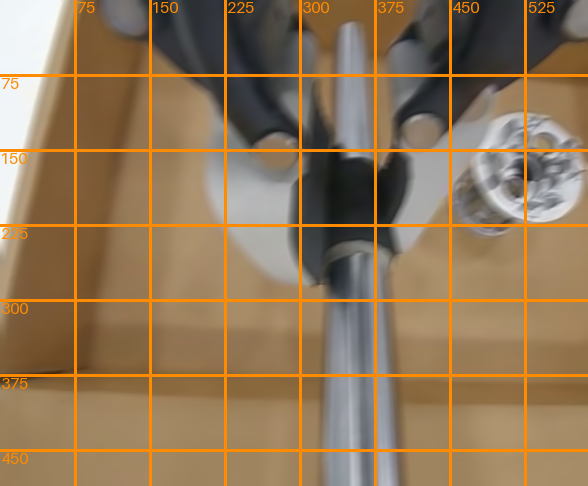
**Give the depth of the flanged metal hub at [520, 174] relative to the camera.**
0.209 m.

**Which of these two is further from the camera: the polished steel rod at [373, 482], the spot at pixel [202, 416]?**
The spot at pixel [202, 416].

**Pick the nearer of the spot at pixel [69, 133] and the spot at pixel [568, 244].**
The spot at pixel [69, 133].

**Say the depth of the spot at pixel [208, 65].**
0.077 m.

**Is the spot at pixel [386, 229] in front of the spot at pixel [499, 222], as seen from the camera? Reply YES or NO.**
YES.

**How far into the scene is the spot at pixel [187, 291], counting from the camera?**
0.241 m.

